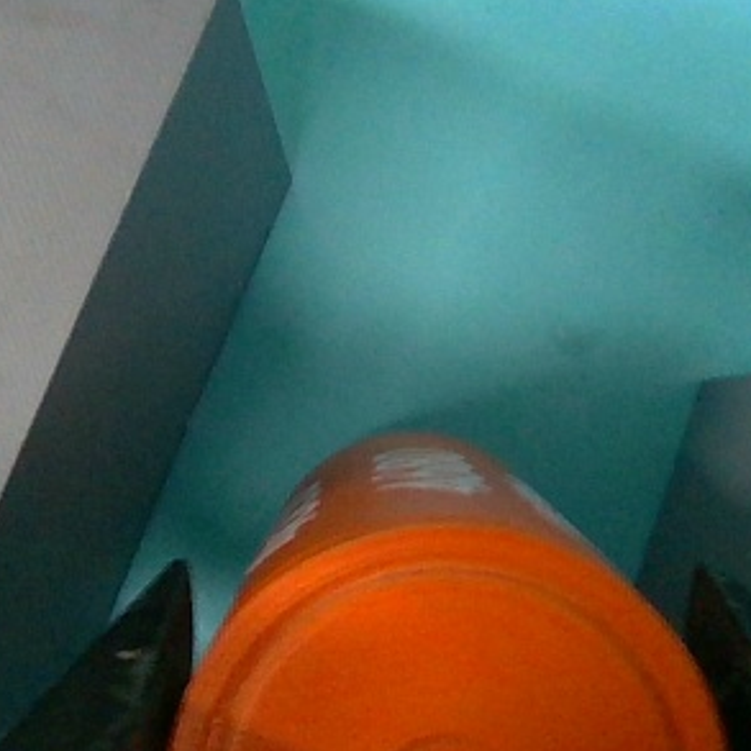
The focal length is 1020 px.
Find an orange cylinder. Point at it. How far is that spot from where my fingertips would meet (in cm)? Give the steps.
Where the fingertips would meet: pixel (418, 588), depth ≈ 10.0 cm
Orange cylinder: pixel (444, 744), depth ≈ 7.7 cm
Forward = object depth - fingertip depth = 7.7 - 10.0 = -2.3 cm
Right of the fingertips ≈ 0.0 cm
Down from the fingertips ≈ 0.7 cm
Total distance = √(forward² + right² + down²) = √((-2.3)² + 0.0² + 0.7²) = 2.4 cm
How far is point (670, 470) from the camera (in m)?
0.168
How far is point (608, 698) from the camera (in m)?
0.077
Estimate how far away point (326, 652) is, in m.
0.078
